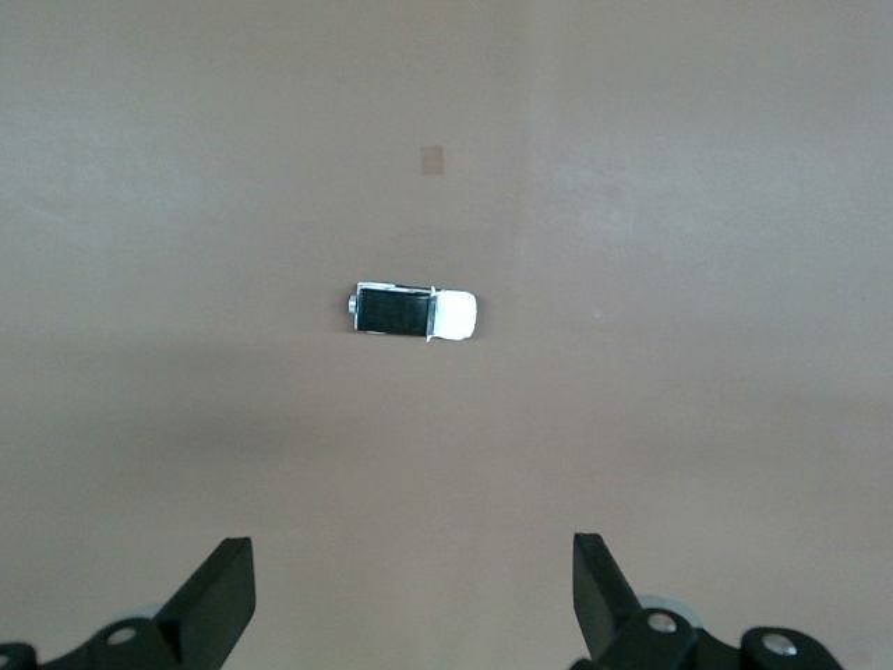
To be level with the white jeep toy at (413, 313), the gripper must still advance 385 mm.
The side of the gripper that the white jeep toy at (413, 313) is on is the left.
